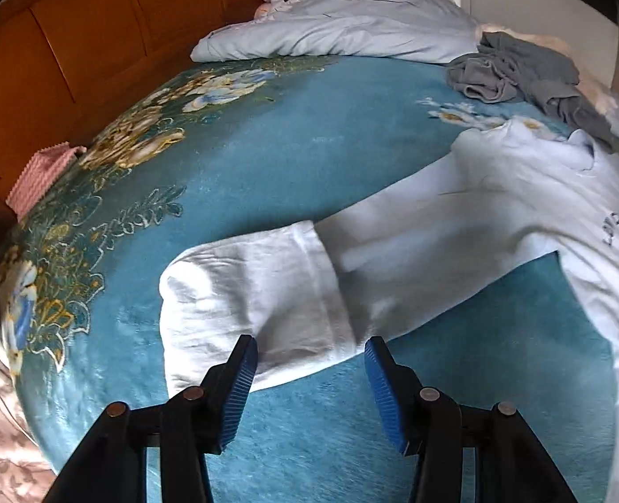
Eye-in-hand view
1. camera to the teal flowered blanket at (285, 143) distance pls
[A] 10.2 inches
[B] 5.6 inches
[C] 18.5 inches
A
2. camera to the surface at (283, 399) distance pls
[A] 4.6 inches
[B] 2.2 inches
A
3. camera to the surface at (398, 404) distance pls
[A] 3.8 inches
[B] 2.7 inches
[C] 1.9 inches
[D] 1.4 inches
B
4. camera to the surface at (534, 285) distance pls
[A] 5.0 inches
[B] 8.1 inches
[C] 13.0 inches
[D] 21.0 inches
A
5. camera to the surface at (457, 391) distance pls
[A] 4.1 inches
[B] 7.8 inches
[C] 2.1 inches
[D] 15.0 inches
A
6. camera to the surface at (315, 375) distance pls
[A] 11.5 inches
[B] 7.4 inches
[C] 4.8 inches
C
